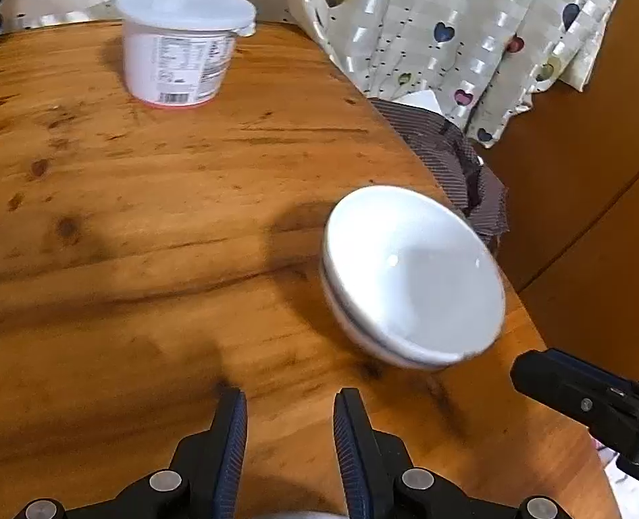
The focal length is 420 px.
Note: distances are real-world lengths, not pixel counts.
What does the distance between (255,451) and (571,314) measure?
0.942 meters

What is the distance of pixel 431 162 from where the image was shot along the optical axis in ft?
2.291

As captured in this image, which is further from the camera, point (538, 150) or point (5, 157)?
point (538, 150)

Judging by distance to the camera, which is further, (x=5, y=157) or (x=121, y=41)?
(x=121, y=41)

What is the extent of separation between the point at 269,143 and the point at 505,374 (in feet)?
0.862

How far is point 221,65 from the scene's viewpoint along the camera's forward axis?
322mm

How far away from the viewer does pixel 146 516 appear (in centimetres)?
6.2

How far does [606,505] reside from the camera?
0.235 meters

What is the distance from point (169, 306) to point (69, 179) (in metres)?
0.125

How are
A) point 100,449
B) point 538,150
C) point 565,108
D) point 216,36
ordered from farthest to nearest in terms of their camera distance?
point 538,150 > point 565,108 > point 216,36 > point 100,449

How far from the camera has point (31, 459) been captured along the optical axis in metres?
0.144

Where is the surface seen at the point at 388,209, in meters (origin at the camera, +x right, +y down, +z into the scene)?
(0.042, -0.031, 0.249)

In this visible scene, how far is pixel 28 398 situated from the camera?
160 millimetres

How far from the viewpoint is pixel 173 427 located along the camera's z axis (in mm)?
182

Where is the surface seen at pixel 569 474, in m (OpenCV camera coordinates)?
(0.194, 0.156, 0.242)

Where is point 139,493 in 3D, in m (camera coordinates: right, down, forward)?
(-0.036, 0.047, 0.068)

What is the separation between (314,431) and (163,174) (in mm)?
202

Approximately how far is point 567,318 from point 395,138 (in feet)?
2.466

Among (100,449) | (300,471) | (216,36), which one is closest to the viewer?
(100,449)

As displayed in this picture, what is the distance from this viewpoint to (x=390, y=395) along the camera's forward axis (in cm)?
23.4

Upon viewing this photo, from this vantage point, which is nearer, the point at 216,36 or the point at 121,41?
the point at 216,36

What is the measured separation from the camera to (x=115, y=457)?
16.2cm

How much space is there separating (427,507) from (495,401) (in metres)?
0.222
